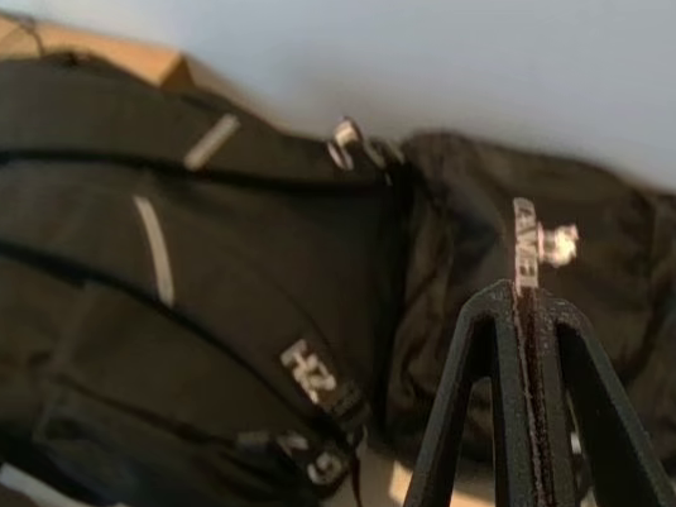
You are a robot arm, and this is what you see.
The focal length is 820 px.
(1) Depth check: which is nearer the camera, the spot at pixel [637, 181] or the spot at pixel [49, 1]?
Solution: The spot at pixel [637, 181]
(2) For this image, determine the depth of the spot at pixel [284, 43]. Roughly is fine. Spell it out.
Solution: Seventy-eight centimetres
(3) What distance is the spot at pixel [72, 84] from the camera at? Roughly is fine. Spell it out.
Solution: Sixty-six centimetres
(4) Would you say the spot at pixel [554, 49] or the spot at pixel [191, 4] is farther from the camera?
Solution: The spot at pixel [191, 4]
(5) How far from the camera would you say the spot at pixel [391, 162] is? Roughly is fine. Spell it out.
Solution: Seventy-two centimetres
